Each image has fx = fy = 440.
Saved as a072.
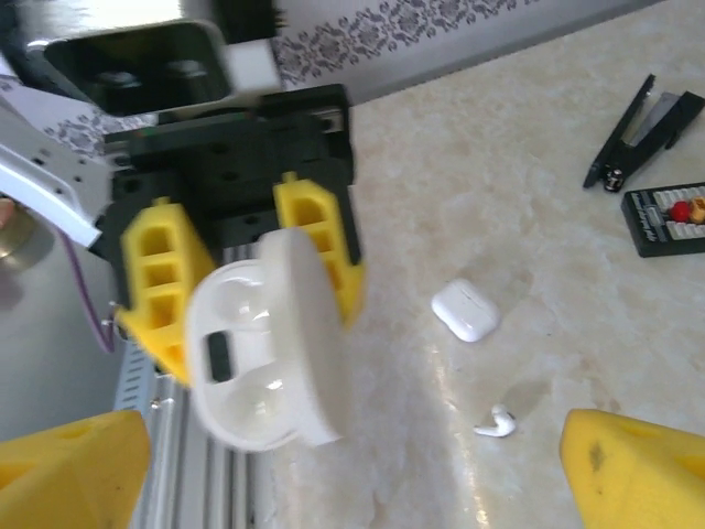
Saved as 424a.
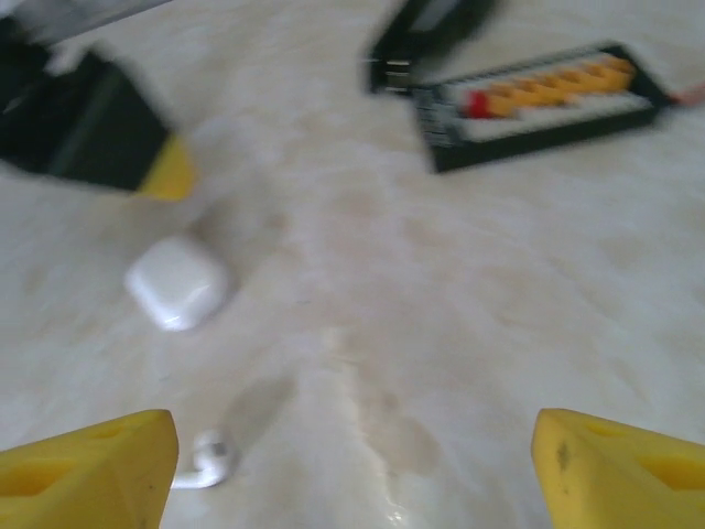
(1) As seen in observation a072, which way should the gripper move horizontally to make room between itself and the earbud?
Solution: Left
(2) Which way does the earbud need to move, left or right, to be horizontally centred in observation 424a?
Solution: Right
